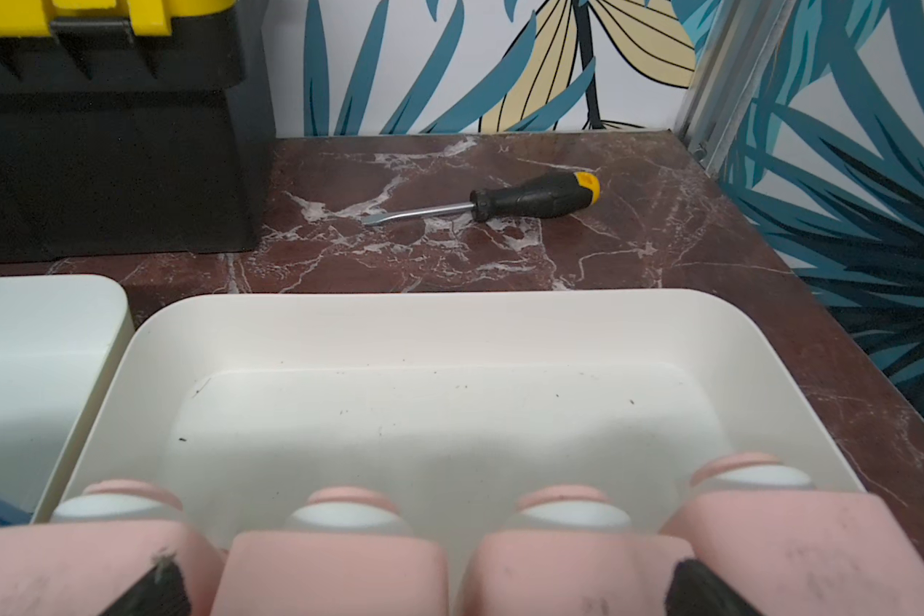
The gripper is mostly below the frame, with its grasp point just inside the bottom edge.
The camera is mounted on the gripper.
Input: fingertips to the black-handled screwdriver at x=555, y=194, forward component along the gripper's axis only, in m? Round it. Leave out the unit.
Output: 0.26
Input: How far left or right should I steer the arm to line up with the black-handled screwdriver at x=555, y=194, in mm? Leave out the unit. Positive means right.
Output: 84
